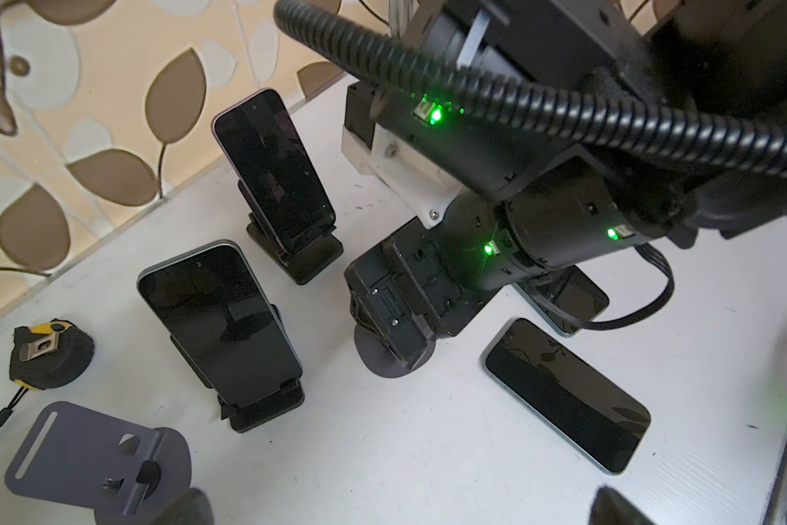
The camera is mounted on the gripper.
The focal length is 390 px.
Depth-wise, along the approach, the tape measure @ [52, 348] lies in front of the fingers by 25.8 centimetres.
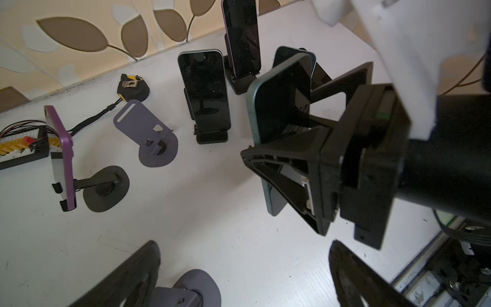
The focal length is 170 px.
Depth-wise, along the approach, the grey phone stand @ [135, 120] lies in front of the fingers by 22.9 centimetres.
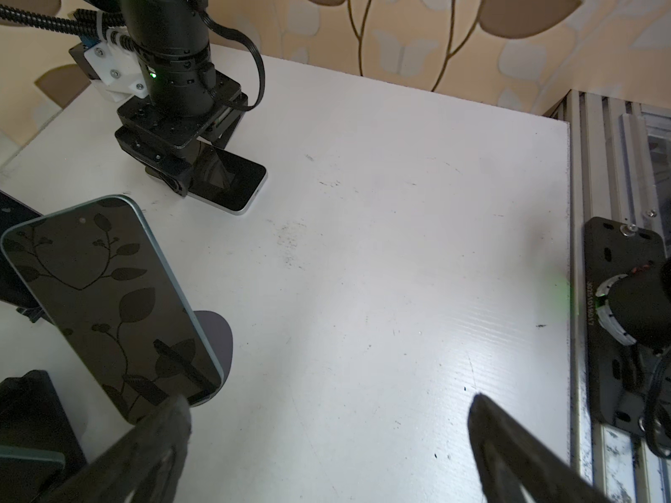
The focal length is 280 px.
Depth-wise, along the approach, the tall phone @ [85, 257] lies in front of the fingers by 8.7 centimetres.
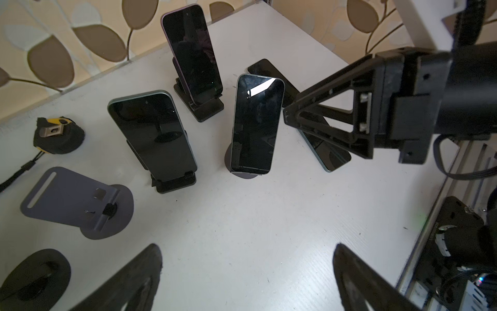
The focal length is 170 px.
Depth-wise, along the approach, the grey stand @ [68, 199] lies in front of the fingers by 11.6 centimetres.
